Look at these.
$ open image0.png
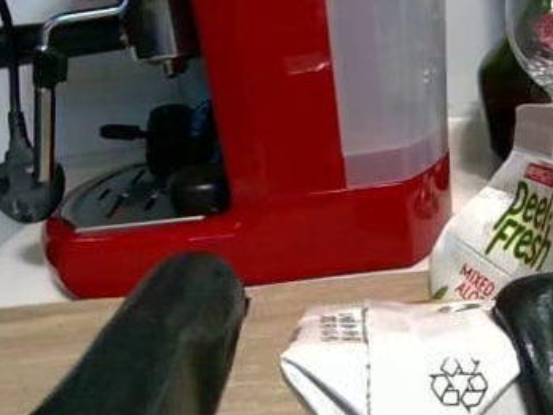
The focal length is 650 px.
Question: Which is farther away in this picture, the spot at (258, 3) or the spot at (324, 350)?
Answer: The spot at (258, 3), by depth.

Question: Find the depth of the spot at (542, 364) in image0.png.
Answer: The spot at (542, 364) in image0.png sits about 0.083 m away.

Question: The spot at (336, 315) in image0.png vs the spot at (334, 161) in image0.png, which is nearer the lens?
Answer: Closer: the spot at (336, 315) in image0.png

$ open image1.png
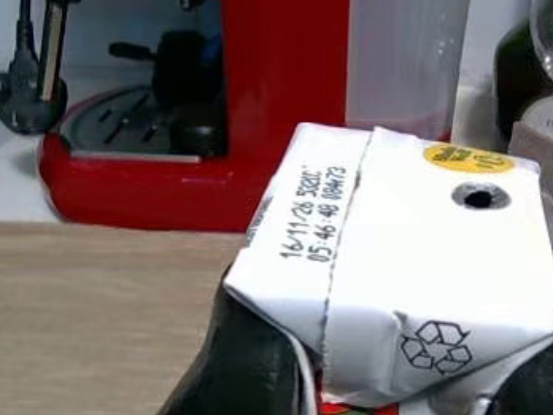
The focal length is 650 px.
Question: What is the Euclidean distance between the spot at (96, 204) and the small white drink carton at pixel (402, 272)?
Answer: Around 0.331 m.

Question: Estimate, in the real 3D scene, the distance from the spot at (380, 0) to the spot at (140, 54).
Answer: I'd say 0.250 m.

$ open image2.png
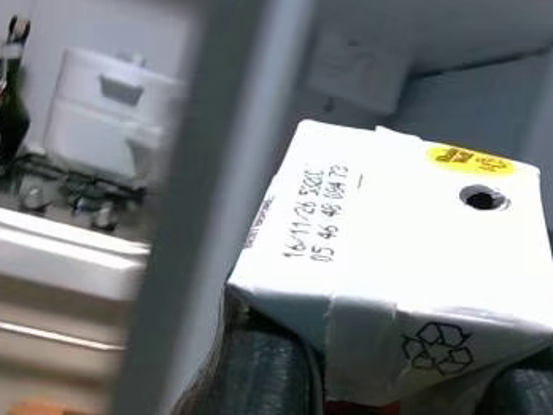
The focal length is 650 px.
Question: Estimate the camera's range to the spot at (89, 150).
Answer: The camera is 0.941 m from the spot at (89, 150).

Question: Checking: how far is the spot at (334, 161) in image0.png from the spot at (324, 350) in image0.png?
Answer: Just about 0.261 m.

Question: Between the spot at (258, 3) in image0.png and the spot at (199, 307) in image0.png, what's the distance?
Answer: Roughly 0.267 m in a straight line.

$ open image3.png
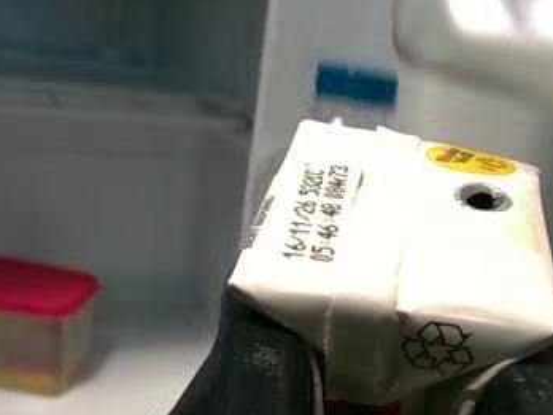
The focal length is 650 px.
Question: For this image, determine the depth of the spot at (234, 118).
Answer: 0.445 m or so.

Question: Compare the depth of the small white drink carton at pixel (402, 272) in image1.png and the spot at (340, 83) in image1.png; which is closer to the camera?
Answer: Looks like the small white drink carton at pixel (402, 272) in image1.png.

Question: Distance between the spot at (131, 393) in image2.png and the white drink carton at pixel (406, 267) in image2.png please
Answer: Just about 0.207 m.

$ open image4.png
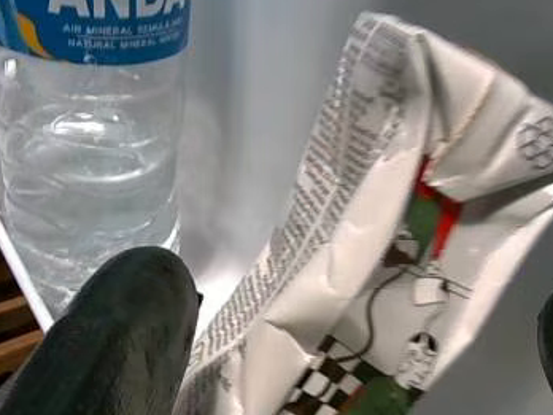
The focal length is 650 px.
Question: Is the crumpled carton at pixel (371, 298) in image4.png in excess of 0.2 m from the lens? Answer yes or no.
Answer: no

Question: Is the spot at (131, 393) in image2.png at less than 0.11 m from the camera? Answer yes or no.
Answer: no

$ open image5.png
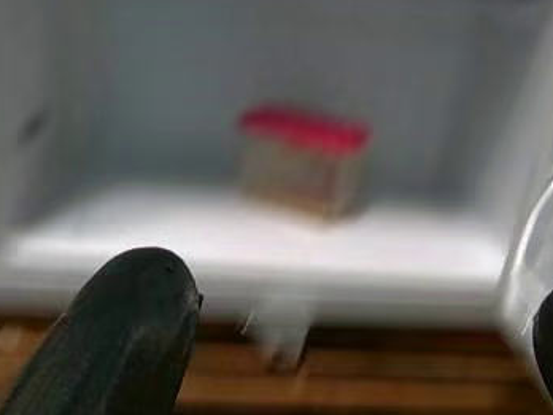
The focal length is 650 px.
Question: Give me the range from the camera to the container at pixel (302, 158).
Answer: 0.468 m or so.

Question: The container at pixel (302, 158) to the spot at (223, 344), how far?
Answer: 0.150 m or so.

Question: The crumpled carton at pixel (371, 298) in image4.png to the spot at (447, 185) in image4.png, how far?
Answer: Looks like 0.023 m.

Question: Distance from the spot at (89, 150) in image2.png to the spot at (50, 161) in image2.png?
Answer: It's about 0.081 m.

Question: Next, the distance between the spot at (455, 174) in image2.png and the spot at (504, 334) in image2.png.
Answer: Around 0.031 m.

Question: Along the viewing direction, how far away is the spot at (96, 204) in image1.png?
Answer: The spot at (96, 204) in image1.png sits about 0.379 m away.

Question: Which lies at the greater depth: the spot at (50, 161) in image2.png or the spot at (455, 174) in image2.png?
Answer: The spot at (50, 161) in image2.png, I'd say.

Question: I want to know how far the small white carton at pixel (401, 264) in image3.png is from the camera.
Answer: About 0.071 m from the camera.

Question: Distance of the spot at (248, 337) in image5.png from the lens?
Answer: 0.403 m or so.

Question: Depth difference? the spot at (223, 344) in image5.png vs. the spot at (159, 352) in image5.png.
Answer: 0.316 m farther.

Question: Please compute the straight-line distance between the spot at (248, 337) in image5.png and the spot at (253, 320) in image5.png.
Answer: Straight line: 0.011 m.

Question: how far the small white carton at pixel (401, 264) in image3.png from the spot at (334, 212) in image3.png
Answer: About 0.012 m.

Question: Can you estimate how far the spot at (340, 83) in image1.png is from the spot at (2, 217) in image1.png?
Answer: Roughly 0.223 m.

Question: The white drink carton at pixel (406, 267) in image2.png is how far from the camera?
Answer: The camera is 0.072 m from the white drink carton at pixel (406, 267) in image2.png.

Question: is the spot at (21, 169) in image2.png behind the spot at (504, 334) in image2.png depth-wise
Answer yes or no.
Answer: yes

